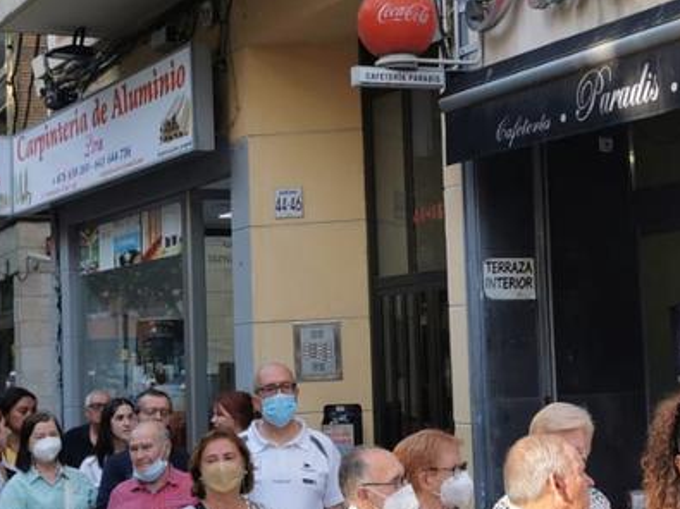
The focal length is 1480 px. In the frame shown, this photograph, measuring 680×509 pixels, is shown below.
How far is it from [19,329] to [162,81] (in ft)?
23.7

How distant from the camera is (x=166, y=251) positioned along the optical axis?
539 inches

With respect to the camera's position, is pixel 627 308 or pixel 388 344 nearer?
pixel 627 308

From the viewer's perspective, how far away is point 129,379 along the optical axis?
14.9m

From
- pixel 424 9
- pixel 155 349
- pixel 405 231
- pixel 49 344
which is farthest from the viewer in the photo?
pixel 49 344

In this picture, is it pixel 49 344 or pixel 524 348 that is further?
pixel 49 344

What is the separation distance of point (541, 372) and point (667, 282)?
995 millimetres

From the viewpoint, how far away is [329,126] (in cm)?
1173

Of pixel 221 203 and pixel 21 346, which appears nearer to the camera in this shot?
pixel 221 203

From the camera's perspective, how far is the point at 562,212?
926cm

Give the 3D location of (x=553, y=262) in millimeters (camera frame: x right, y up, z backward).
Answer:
(1334, -48, -9224)

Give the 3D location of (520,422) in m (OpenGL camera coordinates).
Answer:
(1.11, -1.03, -9.05)

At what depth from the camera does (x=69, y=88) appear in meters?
14.9

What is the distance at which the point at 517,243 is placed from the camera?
361 inches

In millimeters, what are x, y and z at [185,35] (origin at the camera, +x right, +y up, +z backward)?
(-1318, 1870, -12633)

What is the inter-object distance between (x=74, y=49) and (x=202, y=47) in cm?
290

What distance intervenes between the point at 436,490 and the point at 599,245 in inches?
179

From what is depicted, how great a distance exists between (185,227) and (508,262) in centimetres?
474

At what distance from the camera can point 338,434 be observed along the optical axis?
34.7 ft

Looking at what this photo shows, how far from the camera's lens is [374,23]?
902 centimetres

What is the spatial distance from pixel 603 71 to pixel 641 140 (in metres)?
2.04

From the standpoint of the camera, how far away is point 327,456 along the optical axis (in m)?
7.33

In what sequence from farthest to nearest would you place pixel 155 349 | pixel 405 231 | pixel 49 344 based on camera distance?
pixel 49 344, pixel 155 349, pixel 405 231
